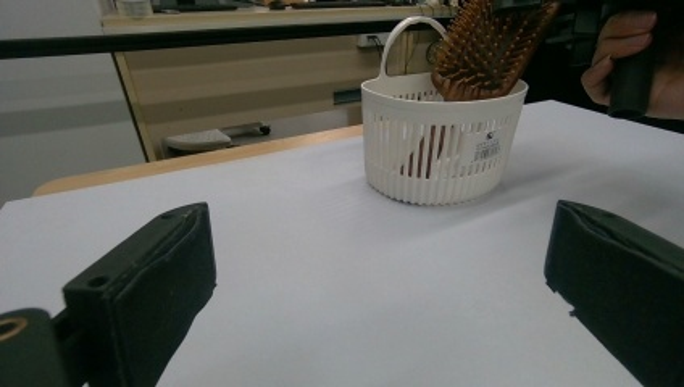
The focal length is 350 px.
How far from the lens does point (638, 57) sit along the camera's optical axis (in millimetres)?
274

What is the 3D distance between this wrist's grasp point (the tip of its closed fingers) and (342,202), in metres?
0.23

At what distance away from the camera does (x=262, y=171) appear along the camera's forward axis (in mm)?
404

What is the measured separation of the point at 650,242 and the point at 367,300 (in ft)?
0.61

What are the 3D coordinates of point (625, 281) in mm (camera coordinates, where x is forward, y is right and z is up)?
(65, 53, -16)

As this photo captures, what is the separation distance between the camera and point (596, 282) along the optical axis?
71 millimetres

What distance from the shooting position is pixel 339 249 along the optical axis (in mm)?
281

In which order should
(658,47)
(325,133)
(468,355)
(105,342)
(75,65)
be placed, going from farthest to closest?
(75,65)
(325,133)
(658,47)
(468,355)
(105,342)

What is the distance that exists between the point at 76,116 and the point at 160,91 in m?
0.28

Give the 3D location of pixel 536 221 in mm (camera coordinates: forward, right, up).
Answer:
(309, 172, -25)

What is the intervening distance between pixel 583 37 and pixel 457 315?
0.874 feet

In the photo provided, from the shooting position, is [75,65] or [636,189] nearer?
[636,189]

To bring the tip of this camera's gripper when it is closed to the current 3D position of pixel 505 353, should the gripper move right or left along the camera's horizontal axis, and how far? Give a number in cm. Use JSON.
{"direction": "right", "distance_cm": 8.3}

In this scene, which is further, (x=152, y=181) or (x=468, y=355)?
(x=152, y=181)

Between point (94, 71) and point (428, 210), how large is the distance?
126.8 cm

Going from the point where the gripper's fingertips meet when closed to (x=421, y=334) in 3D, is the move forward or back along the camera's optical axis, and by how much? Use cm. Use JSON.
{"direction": "forward", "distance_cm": 9.6}

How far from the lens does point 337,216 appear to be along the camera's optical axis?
0.32m

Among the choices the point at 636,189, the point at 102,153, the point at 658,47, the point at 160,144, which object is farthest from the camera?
the point at 160,144

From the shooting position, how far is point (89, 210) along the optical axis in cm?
33.8

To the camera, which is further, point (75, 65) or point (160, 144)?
point (160, 144)

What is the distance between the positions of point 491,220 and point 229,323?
231mm

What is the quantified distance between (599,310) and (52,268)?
338mm

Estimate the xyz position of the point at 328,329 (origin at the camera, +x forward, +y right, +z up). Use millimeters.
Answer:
(213, -9, -83)

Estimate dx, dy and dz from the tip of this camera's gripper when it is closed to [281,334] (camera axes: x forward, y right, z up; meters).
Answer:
(0.097, -0.046, -0.078)

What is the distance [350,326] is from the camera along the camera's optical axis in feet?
0.71

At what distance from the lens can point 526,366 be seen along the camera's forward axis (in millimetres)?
190

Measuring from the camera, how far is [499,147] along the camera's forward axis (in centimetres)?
31.5
